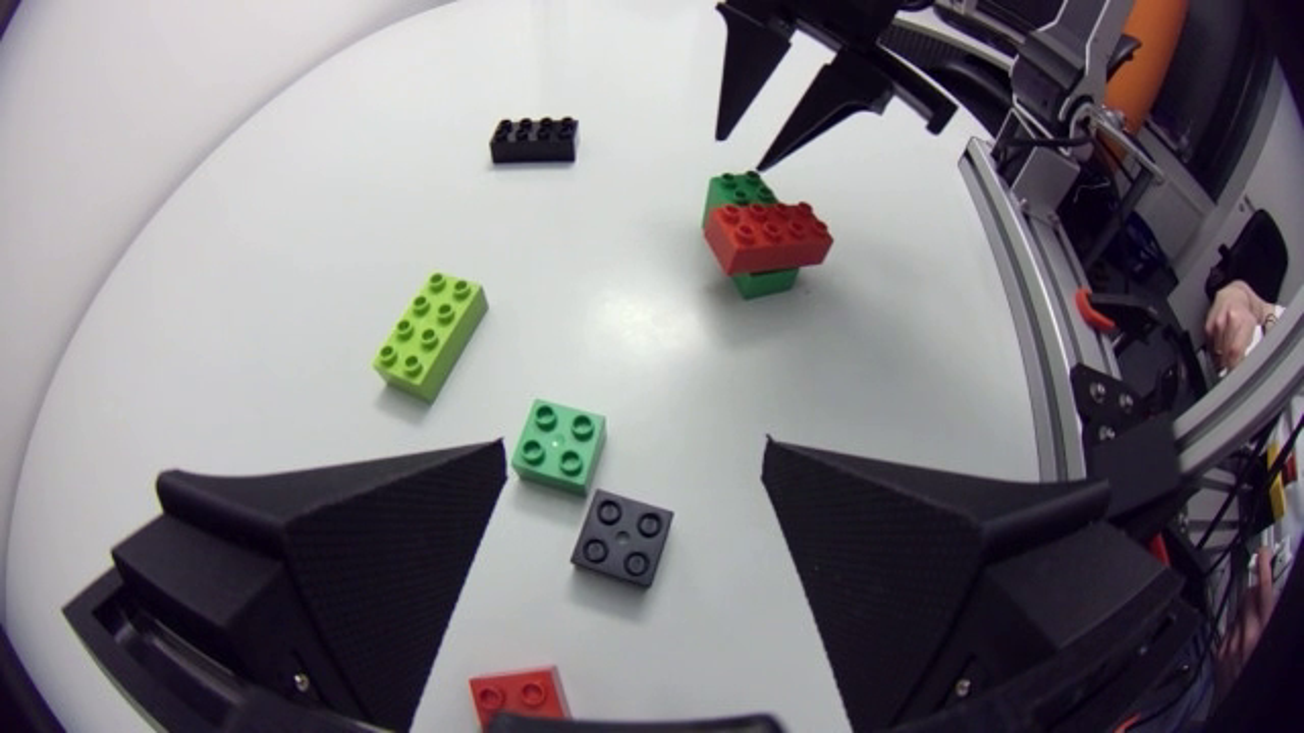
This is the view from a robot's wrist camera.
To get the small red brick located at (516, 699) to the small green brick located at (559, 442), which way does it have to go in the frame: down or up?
Up

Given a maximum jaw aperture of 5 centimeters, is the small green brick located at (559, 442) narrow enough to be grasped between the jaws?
Yep

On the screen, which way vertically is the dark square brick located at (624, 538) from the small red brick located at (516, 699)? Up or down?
Up

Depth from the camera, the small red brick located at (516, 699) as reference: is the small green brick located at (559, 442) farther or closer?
Farther

